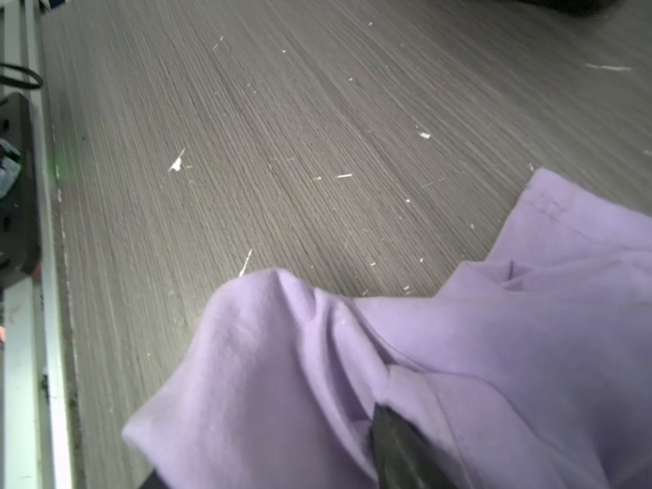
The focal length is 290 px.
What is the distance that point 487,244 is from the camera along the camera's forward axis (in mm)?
164

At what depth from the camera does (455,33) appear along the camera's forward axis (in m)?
0.226

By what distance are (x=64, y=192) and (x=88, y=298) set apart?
9.9 centimetres

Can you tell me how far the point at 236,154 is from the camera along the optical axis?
0.208 m

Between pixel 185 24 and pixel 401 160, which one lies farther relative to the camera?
pixel 185 24

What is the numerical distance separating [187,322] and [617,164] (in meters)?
0.254

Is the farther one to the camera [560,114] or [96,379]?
[560,114]

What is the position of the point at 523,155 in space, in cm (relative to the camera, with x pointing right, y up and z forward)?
(11.4, 4.9, 18.2)

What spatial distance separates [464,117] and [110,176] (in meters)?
0.263

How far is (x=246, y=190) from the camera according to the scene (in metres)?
0.195

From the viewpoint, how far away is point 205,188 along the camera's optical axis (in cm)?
19.9

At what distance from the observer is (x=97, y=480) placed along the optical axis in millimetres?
137

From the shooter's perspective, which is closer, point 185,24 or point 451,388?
point 451,388

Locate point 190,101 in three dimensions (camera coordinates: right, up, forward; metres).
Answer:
(-0.115, 0.113, 0.236)

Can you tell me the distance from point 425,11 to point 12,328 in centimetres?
37.3

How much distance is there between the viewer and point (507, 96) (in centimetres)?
20.0

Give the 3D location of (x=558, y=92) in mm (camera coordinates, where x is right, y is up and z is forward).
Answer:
(142, 88, 196)

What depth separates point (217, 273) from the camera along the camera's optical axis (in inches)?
6.83

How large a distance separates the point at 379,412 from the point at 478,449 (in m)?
0.026

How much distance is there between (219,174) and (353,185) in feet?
0.316

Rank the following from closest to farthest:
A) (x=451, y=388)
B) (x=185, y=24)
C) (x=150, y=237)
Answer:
(x=451, y=388), (x=150, y=237), (x=185, y=24)

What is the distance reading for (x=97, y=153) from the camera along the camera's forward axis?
0.227 m

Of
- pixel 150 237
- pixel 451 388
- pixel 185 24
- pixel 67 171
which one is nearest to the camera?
pixel 451 388
